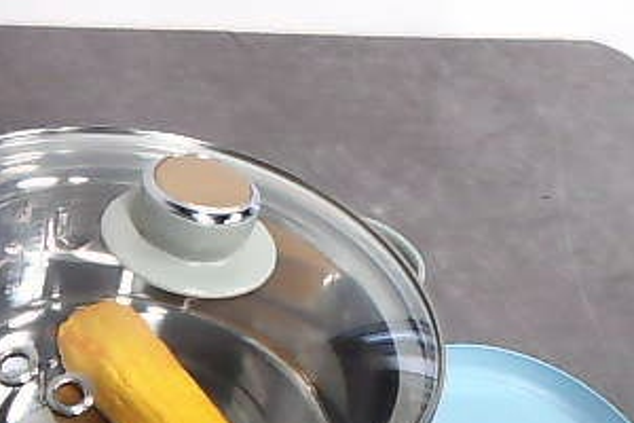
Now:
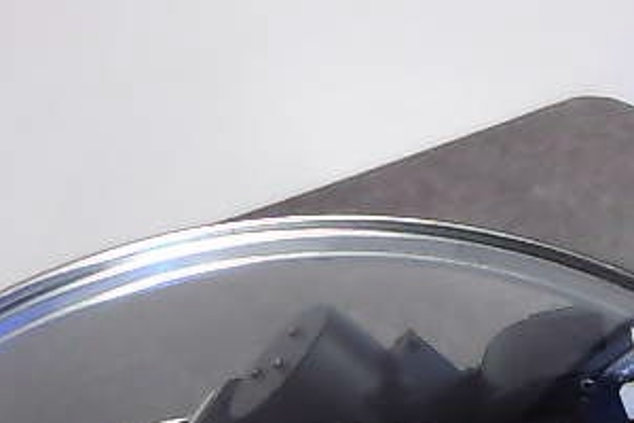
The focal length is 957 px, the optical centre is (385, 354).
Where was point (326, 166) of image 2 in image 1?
[337, 13]
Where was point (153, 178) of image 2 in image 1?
out of view
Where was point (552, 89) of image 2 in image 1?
[572, 23]
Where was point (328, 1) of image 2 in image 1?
out of view
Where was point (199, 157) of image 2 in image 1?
out of view
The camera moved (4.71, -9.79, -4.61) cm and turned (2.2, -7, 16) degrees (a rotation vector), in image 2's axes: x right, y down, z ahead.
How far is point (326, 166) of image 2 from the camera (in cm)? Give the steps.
Same point in image 1: (337, 13)
Lens distortion: small
Corrected for the turn = (337, 13) rotated by (-2.2, 7, -16) degrees = (367, 65)
Parallax in y = 65 - 166 = -101 px
Pixels from centre = 65 - 354 = -289 px
Depth = (focal length * move down - pixels from centre * move ahead) / parallax = (957 * (-9.79) - (-289) * (-4.61)) / (-101) = (-9369.03 - 1332.29) / (-101) = -10701.32 / (-101) = 106.0 cm
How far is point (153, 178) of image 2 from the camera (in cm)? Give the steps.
Same point in image 1: out of view, so can't triangulate
Estimated depth ~ 93.7 cm
